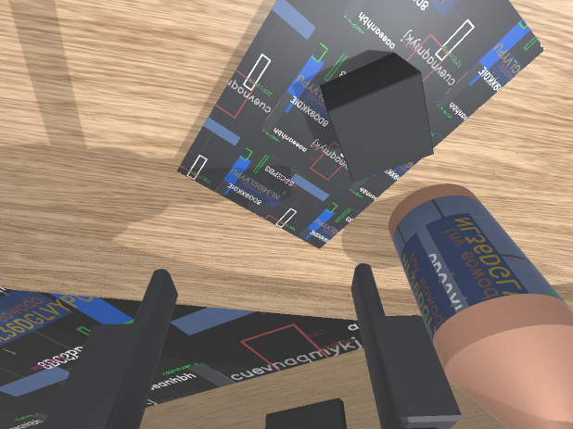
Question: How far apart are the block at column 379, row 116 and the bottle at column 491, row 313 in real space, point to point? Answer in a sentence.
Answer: It comes to 108 mm.

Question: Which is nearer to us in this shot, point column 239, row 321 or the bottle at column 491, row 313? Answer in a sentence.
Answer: The bottle at column 491, row 313 is closer to the camera.

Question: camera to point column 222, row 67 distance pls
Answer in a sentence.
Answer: It's about 173 mm away.

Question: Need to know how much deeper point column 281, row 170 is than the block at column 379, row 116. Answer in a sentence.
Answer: I'd say 64 mm.

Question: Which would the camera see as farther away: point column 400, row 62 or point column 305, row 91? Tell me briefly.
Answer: point column 305, row 91

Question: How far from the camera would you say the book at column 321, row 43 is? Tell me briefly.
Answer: About 151 mm.

